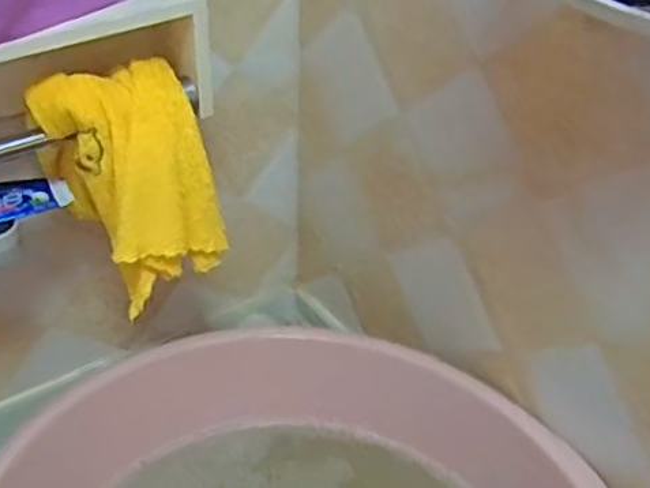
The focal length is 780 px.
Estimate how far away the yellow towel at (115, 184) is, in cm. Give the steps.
Endpoints: (33, 85), (141, 312)
Real span: about 19.2 cm
Span in pixels = sqrt((141 - 33)^2 + (312 - 85)^2) = 251 px
Distance from the camera = focal length * real span / span in pixels = 780 * 19.2 / 251 = 59.7 cm
